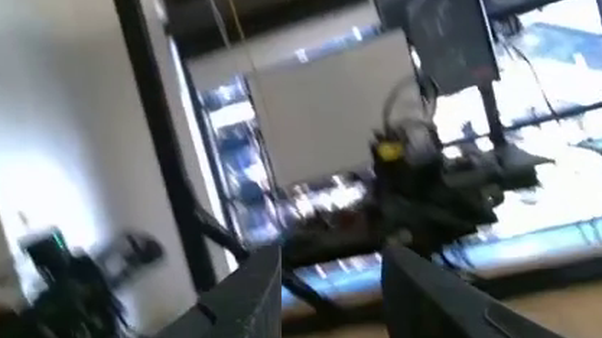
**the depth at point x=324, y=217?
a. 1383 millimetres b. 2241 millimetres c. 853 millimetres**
a. 1383 millimetres

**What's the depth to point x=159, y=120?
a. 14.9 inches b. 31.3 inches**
b. 31.3 inches

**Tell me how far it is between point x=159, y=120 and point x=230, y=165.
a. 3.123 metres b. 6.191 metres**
a. 3.123 metres

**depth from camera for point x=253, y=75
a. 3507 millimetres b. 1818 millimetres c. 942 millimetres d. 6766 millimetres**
a. 3507 millimetres

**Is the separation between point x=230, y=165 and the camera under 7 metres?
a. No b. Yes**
b. Yes

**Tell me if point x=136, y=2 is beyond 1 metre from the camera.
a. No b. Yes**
a. No

